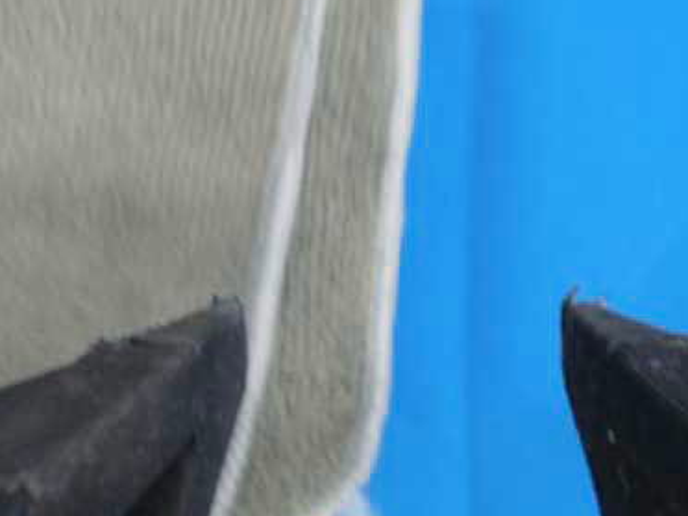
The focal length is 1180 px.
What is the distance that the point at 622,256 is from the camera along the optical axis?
0.220 m

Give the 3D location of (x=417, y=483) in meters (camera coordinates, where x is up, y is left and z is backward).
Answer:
(-0.042, -0.013, -0.215)

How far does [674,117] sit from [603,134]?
0.015 metres

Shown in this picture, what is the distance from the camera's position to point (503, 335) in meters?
0.217

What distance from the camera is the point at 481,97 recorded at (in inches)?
8.60

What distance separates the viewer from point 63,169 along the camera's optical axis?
206 millimetres

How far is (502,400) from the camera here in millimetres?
218

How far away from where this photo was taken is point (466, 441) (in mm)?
217

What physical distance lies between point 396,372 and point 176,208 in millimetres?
50

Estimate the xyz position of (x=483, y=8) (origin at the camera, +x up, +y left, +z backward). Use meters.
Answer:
(0.046, -0.026, -0.219)

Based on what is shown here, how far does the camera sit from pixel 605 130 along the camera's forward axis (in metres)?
0.221

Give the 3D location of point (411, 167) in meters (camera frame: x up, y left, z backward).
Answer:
(0.017, -0.012, -0.217)

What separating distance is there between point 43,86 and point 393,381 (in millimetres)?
81

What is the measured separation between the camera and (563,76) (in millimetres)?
220

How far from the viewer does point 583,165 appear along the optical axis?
0.219m

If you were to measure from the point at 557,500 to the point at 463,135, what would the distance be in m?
0.071

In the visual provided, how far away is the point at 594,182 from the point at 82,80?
0.311 feet
